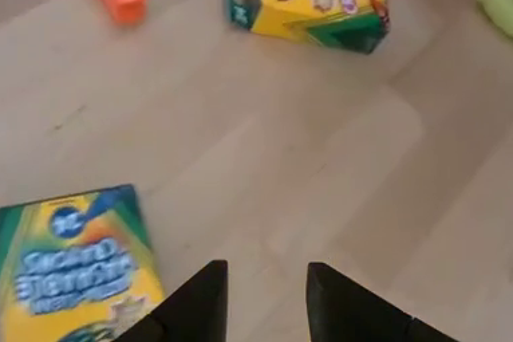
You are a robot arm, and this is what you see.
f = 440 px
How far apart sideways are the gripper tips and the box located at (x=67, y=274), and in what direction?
Maybe 3.3 in to the left.
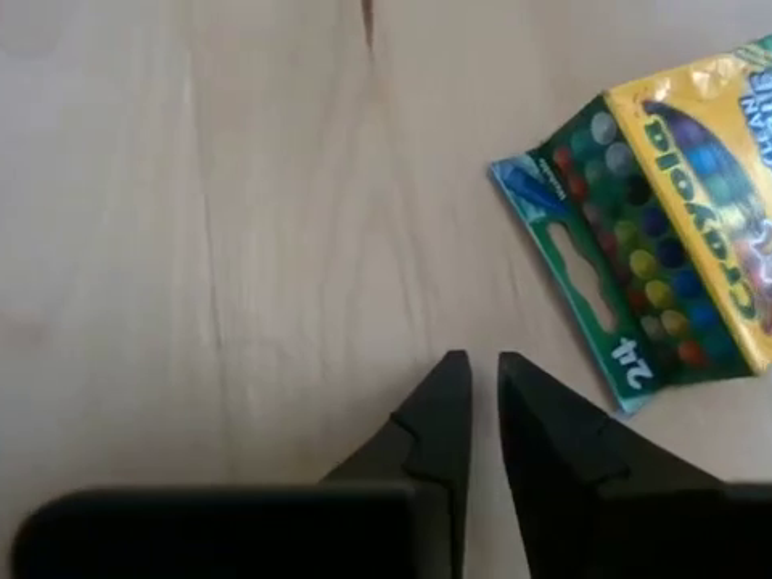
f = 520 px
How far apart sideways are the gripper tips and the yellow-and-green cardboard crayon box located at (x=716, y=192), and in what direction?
Maybe 2.1 in to the right.
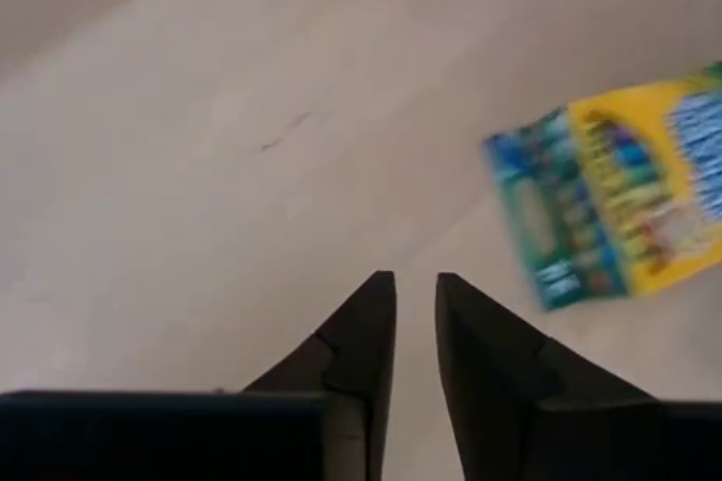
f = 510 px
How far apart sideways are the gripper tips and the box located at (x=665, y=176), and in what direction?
Maybe 3.8 in to the right.
